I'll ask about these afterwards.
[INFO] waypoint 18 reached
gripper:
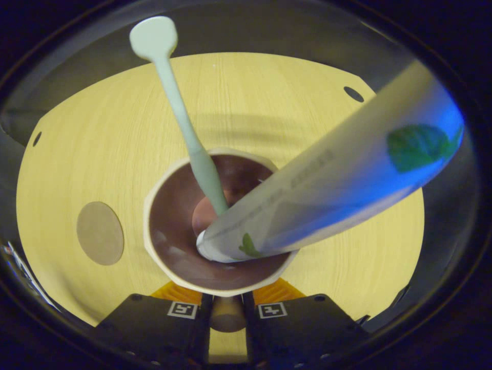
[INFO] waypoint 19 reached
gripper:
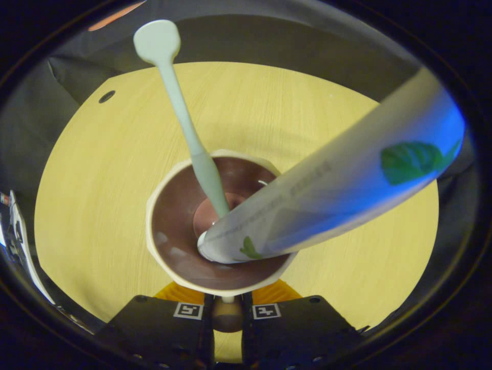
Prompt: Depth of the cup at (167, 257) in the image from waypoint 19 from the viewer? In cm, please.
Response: 6.9

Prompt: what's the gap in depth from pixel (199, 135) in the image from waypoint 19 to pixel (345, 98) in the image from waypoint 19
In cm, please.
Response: 4.8

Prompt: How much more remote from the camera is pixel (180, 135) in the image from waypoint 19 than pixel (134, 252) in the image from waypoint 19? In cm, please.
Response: 5.1

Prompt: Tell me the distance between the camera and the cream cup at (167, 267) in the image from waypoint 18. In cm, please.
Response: 6.2

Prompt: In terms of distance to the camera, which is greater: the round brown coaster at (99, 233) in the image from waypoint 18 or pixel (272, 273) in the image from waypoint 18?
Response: round brown coaster at (99, 233) in the image from waypoint 18

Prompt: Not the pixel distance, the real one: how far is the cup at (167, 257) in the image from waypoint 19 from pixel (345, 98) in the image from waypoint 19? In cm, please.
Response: 41.8

